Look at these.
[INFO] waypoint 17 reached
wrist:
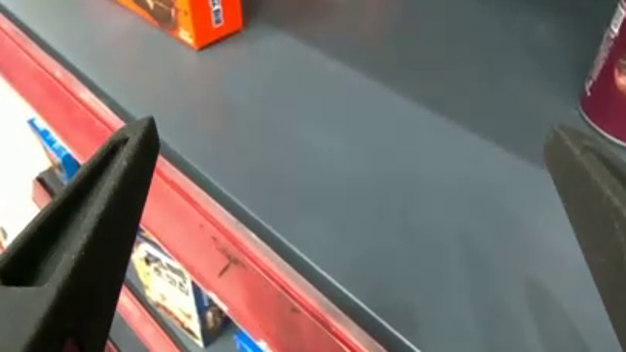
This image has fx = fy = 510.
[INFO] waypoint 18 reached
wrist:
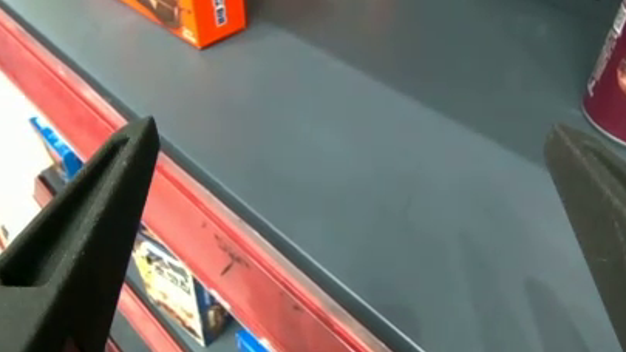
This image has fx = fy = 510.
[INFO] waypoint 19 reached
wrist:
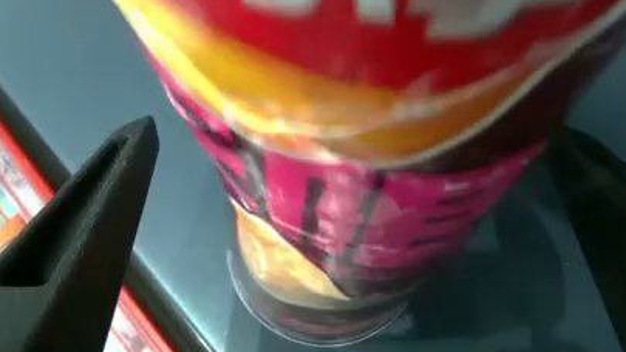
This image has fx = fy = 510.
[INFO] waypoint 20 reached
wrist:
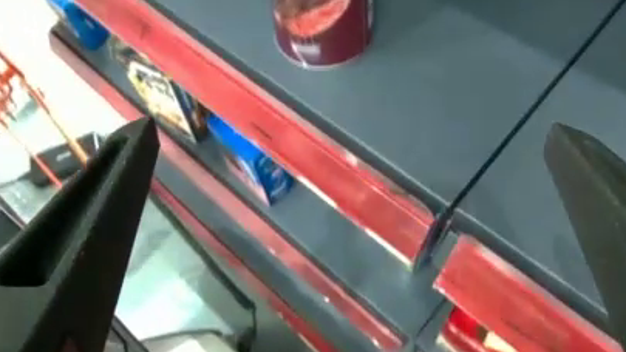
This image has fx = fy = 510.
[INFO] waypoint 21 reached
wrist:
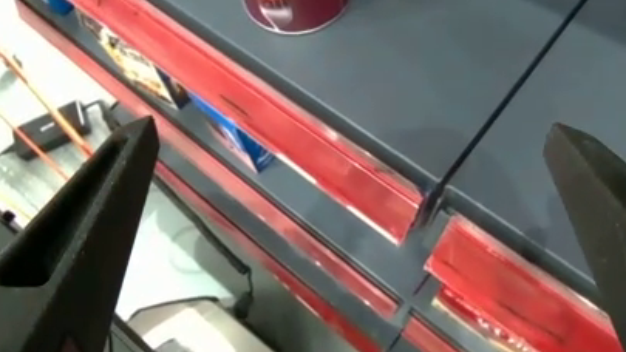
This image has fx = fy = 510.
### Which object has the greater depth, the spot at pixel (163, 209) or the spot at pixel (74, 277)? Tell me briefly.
The spot at pixel (163, 209) is the more distant one.

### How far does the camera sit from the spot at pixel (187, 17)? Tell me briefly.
Looks like 321 millimetres.

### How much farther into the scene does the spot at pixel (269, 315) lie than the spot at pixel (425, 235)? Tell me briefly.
Around 960 millimetres, I think.

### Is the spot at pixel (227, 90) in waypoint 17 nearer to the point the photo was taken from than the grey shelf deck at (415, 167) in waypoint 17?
no

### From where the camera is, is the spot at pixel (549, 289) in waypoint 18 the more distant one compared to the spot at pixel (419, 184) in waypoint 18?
no

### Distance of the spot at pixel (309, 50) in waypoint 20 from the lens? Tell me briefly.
It's roughly 310 millimetres from the lens.

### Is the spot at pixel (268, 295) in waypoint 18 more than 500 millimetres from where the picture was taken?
no

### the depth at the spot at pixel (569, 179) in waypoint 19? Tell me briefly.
That's 108 millimetres.

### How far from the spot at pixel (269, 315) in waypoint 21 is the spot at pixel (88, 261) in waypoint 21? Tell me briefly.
approx 1184 millimetres

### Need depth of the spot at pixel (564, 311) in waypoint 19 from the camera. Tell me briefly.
Somewhere near 188 millimetres.

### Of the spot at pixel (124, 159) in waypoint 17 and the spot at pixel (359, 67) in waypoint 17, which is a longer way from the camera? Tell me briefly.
The spot at pixel (359, 67) in waypoint 17 is farther.

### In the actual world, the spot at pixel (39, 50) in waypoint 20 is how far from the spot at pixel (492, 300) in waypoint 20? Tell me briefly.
Best guess: 1868 millimetres.

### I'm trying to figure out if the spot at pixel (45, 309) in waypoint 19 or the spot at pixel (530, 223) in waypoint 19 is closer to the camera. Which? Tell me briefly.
The spot at pixel (45, 309) in waypoint 19 sits closer.

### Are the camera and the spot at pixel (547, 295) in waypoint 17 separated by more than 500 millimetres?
no

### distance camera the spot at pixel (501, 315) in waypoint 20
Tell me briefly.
267 millimetres or so.

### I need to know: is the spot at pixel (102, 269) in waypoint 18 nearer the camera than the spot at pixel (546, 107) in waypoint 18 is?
yes

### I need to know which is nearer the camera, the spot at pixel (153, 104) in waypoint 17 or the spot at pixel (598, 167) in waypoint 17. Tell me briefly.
Going with the spot at pixel (598, 167) in waypoint 17.

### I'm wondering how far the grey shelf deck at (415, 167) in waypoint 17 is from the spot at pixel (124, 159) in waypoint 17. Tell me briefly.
About 201 millimetres, straight-line.

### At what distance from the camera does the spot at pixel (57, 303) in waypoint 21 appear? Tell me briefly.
Approximately 77 millimetres.

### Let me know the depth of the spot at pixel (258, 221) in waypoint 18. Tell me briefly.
Somewhere near 259 millimetres.

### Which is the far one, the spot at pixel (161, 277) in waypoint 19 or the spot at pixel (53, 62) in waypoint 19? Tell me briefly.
The spot at pixel (53, 62) in waypoint 19 is further.

